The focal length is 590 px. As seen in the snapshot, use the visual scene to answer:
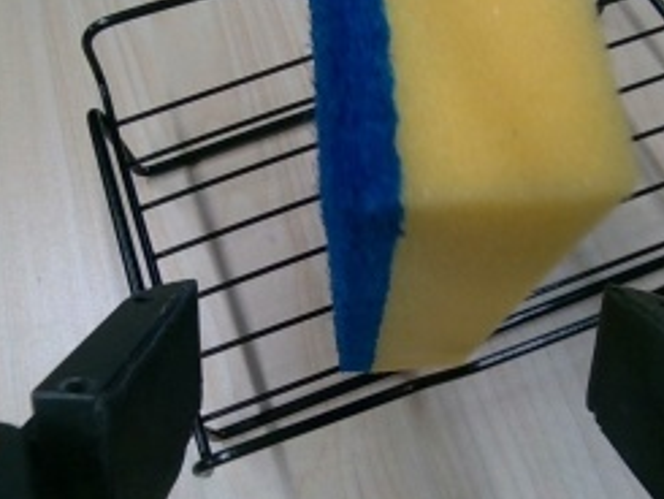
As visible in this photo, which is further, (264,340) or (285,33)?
(285,33)

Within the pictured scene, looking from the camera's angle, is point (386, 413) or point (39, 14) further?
point (39, 14)

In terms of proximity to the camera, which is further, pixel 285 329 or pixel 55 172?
pixel 55 172

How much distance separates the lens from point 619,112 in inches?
2.67

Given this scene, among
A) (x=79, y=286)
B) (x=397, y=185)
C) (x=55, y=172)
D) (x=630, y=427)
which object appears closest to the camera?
(x=397, y=185)

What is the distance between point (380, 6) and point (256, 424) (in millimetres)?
152

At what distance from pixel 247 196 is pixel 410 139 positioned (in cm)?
16.8

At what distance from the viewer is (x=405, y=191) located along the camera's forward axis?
0.065 metres

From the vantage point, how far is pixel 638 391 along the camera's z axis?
0.086m

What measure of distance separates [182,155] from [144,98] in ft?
0.121

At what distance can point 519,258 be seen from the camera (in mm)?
82

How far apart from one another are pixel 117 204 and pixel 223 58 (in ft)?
0.347

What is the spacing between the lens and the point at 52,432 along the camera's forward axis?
6.5cm

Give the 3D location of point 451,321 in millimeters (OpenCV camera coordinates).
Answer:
(22, 13, 110)

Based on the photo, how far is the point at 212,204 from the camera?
229 millimetres

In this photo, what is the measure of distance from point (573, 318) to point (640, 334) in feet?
0.400

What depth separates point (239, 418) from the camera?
7.70 inches

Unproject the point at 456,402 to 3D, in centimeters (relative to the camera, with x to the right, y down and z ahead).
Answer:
(4.1, 5.1, 19.3)

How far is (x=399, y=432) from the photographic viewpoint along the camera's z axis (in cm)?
19.0

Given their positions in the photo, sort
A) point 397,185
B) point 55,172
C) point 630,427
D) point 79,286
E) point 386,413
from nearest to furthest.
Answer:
point 397,185 < point 630,427 < point 386,413 < point 79,286 < point 55,172

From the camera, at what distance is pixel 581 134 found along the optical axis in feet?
0.215

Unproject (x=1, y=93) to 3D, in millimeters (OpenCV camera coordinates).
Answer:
(-144, -68, 259)

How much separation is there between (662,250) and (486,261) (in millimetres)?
160
